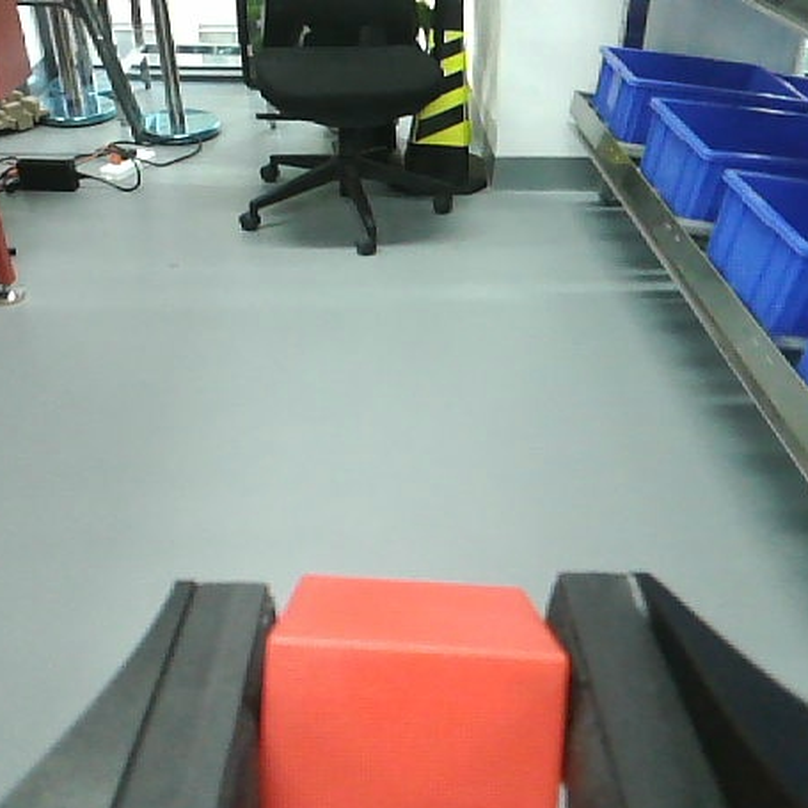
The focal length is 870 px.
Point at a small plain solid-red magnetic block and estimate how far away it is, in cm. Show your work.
Pixel: (414, 693)
Edge pixels: (263, 713), (563, 717)
Apparent size = sqrt((563 - 263)^2 + (717 - 713)^2) = 300 px
Physical size ≈ 3.3 cm
Depth = focal length * physical size / apparent size = 870 * 3.3 / 300 = 9.6 cm
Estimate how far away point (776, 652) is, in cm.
135.6
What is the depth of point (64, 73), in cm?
325.1
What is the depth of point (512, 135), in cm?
277.7
